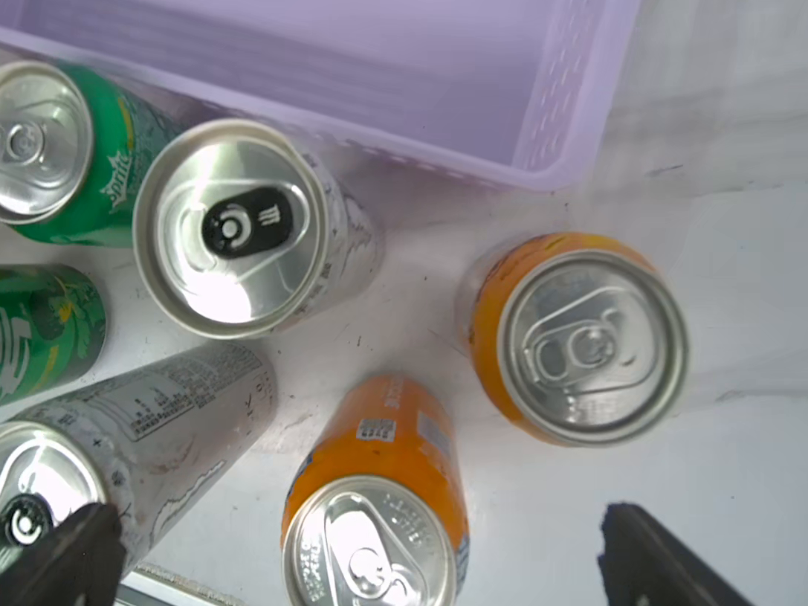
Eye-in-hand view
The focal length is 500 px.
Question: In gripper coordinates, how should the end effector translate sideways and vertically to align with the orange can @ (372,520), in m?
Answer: It's 0.002 metres to the right and 0.048 metres down in the gripper's frame.

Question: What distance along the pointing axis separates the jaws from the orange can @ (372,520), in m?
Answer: Roughly 0.038 metres.

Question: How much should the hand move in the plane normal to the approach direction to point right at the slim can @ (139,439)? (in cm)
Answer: In the gripper's own frame, pointing the fingers straight at the slim can @ (139,439) calls for a shift of 6.9 centimetres to the left and 3.0 centimetres down.

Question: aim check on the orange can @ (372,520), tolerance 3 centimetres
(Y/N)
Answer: N

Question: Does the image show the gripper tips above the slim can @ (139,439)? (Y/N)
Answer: N.

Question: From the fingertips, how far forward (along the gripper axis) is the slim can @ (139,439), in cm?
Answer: Approximately 4.9 centimetres.

